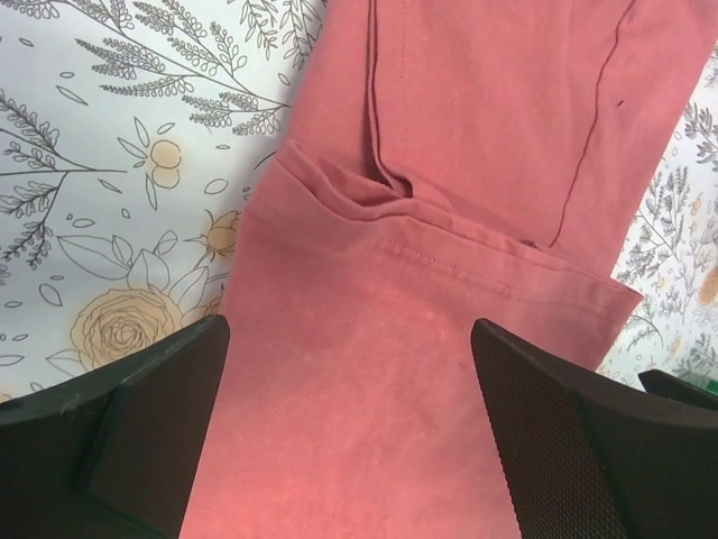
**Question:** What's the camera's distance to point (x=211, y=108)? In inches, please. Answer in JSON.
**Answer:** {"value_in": 6.4}

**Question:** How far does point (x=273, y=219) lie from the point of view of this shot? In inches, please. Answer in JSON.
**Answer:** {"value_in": 6.9}

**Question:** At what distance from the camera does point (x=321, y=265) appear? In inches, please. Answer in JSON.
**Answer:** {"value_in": 7.5}

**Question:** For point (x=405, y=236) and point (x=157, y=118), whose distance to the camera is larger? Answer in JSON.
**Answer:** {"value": "point (x=405, y=236)"}

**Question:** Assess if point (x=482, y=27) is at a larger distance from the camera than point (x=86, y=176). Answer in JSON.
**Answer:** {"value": true}

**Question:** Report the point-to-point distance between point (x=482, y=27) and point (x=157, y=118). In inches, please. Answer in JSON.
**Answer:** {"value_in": 6.1}

